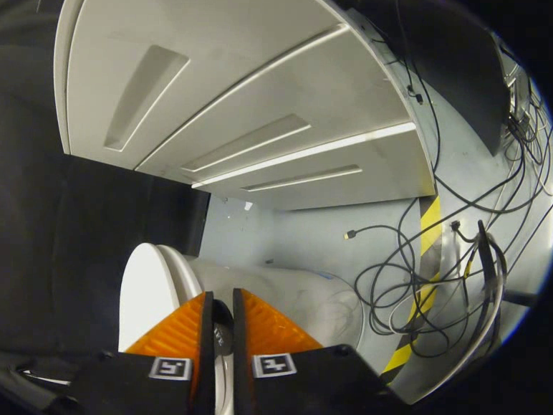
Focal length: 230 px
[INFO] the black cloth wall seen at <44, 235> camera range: 535 millimetres.
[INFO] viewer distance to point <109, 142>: 230 millimetres.
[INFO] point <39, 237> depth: 521 millimetres.
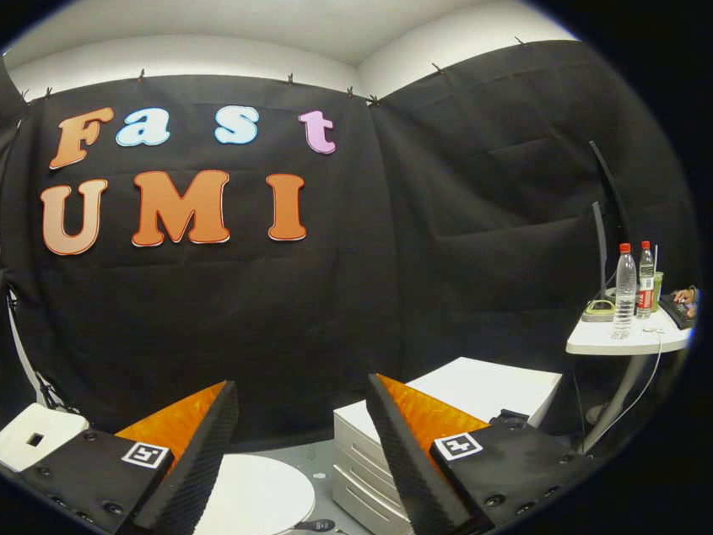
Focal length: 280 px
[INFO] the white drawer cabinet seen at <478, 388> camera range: 637 millimetres.
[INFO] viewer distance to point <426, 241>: 1325 millimetres.
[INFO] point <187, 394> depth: 892 millimetres.
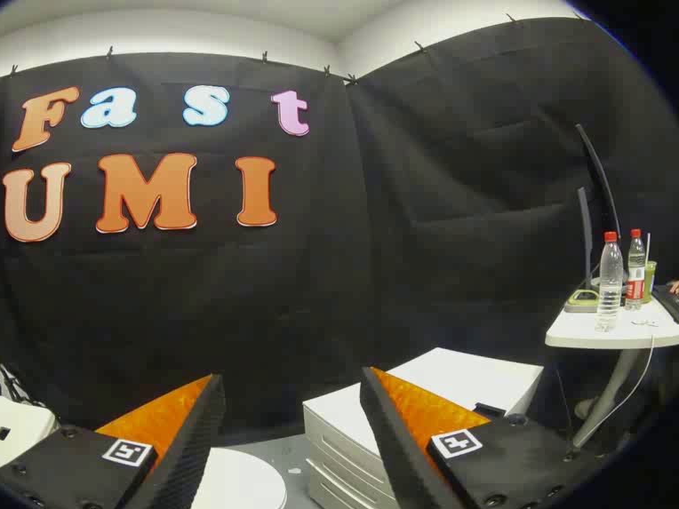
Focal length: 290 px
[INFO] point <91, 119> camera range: 725 millimetres.
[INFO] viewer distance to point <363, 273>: 1455 millimetres.
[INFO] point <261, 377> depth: 1168 millimetres.
